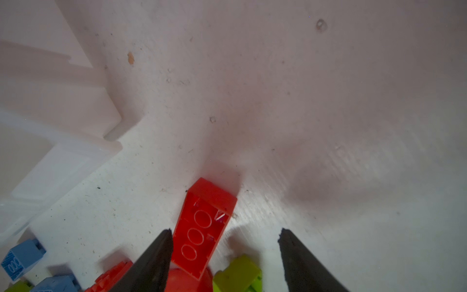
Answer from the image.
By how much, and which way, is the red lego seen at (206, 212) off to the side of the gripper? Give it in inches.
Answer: Measured sideways from the fingers, the position of the red lego seen at (206, 212) is 0.4 inches left.
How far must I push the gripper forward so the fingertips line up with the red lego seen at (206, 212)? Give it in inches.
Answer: The along-axis distance from the fingertips to the red lego seen at (206, 212) works out to 0.7 inches.
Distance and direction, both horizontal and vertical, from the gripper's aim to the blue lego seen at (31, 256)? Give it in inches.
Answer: Aligning the claw with the blue lego seen at (31, 256) in the gripper's own frame takes 10.3 inches left and 5.5 inches down.
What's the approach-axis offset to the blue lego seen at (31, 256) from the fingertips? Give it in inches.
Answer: Counting only the direction the gripper points, the blue lego seen at (31, 256) is ahead of the jaw tips by 3.0 inches.
